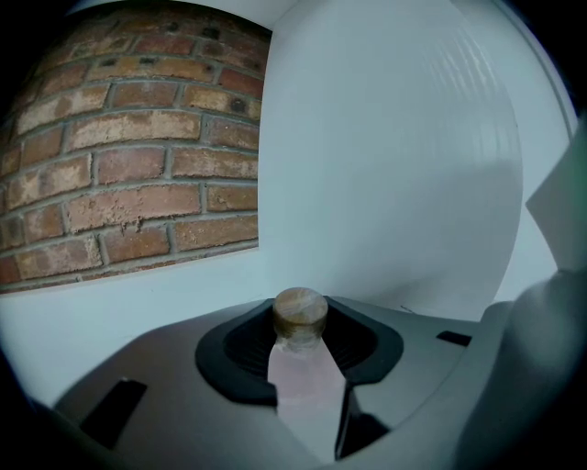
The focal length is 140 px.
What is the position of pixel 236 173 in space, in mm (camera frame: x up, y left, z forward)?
(106, 104, 224)

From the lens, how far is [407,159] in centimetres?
6.1

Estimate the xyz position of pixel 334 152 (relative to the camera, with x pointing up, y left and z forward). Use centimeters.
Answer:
(6.2, -3.0, 9.5)

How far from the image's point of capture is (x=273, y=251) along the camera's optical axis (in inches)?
7.03

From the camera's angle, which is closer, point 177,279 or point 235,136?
point 177,279

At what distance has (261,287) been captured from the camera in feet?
0.712

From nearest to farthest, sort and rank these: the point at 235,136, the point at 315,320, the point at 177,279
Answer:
the point at 315,320
the point at 177,279
the point at 235,136

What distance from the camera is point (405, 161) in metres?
0.062

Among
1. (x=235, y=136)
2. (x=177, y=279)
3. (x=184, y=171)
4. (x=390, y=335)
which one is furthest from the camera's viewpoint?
(x=235, y=136)

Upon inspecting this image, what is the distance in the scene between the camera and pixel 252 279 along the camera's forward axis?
8.19 inches

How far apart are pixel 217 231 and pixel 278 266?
0.130 meters

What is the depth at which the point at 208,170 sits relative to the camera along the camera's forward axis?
191 mm

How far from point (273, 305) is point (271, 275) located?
0.112 metres

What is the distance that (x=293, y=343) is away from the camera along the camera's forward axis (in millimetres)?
83

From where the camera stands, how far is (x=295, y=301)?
0.083m

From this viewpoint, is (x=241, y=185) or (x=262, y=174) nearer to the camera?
(x=262, y=174)

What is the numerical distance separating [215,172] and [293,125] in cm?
15.4

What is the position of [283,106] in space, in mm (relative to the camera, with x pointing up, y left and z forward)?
(142, 12, 122)

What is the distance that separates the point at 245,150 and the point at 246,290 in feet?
0.801

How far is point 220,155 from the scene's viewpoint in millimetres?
197

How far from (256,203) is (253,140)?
0.121 metres

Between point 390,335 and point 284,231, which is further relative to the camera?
point 284,231

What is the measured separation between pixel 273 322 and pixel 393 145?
13.6 cm
